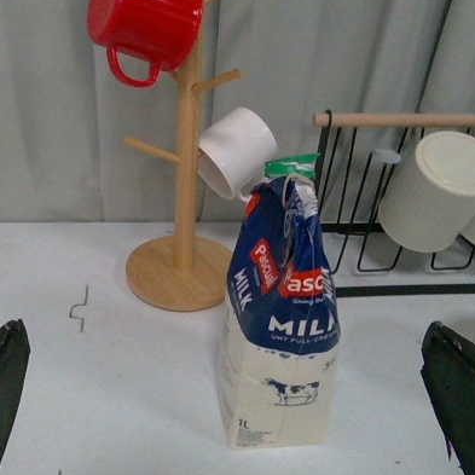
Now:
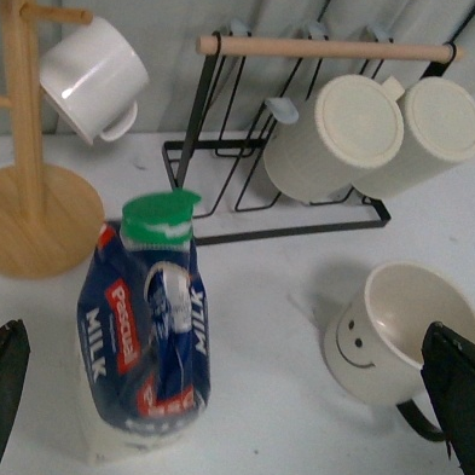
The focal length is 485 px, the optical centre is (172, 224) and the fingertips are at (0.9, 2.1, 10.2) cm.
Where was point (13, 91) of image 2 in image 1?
[181, 149]
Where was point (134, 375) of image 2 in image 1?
[275, 284]
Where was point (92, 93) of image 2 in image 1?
[236, 154]
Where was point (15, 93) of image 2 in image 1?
[182, 151]
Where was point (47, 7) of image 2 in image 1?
[210, 79]
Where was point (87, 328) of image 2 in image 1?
[236, 283]
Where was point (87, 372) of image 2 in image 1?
[235, 311]
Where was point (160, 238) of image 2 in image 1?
[292, 169]
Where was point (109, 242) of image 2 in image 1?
[253, 210]
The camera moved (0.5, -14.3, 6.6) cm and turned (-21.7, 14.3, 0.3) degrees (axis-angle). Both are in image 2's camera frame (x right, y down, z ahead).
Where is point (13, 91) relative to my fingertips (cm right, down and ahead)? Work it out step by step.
Match in image 1: (181, 149)
Lens distortion: small
With the camera's turn undone = (181, 149) rotated by (21.7, -14.3, -0.3) degrees = (47, -68)
Disparity in y = -68 − 91 = -159 px
Pixels from centre = -68 − 224 = -292 px
Depth = (focal length × move down − pixels from centre × move ahead) / disparity = (485 × (-14.3) − (-292) × 6.6) / (-159) = (-6935.5 − (-1927.2)) / (-159) = -5008.3 / (-159) = 31.5 cm
Right of the camera = (x − centre x) × depth / focal length = (13 − 172) × 31.5 / 485 = -10.3 cm
Down from the camera = (y − centre y) × depth / focal length = (91 − 224) × 31.5 / 485 = -8.6 cm
Offset = (right, down, depth) − fingertips = (-10.3, -8.6, 31.5) − (0.9, 2.1, 10.2) = (-11.2, -10.7, 21.3) cm
Would closing now pinch that exact spot? no
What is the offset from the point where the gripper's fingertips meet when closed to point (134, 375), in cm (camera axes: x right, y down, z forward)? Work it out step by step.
Match in image 1: (275, 284)
Lens distortion: small
With the camera's turn undone = (275, 284) rotated by (21.7, -14.3, -0.3) degrees = (152, 97)
Disparity in y = 97 − 375 = -278 px
Pixels from centre = 97 − 224 = -127 px
Depth = (focal length × move down − pixels from centre × move ahead) / disparity = (485 × (-14.3) − (-127) × 6.6) / (-278) = (-6935.5 − (-838.2)) / (-278) = -6097.3 / (-278) = 21.9 cm
Right of the camera = (x − centre x) × depth / focal length = (134 − 172) × 21.9 / 485 = -1.7 cm
Down from the camera = (y − centre y) × depth / focal length = (375 − 224) × 21.9 / 485 = 6.8 cm
Offset = (right, down, depth) − fingertips = (-1.7, 6.8, 21.9) − (0.9, 2.1, 10.2) = (-2.6, 4.7, 11.7) cm
Would closing now pinch that exact spot? no
